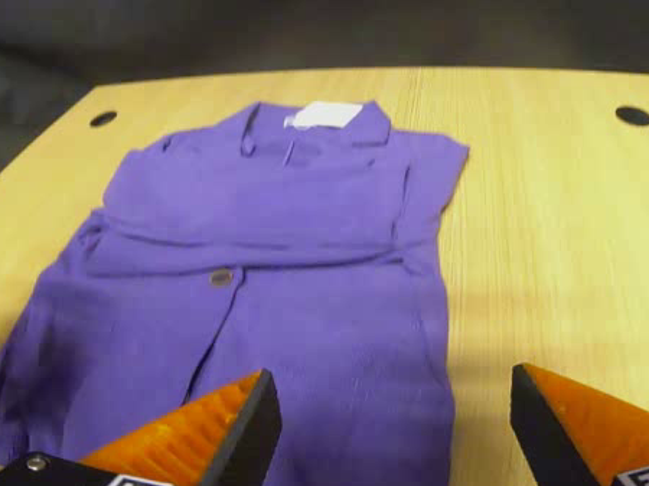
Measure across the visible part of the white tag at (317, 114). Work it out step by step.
Actual span ≈ 9.5 cm
Edges: (288, 116), (358, 113)
Span in the image = √((358 - 288)² + (116 - 113)²) = 70 px
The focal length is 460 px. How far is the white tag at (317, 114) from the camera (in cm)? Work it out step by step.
Distance from the camera = focal length · actual span / span in the image = 460 · 9.5 / 70 = 62.4 cm
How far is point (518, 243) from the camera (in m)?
0.39
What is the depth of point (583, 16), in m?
0.58
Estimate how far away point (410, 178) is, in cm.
48.1
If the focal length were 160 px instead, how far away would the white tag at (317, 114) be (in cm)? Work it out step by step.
Distance from the camera = focal length · actual span / span in the image = 160 · 9.5 / 70 = 21.7 cm
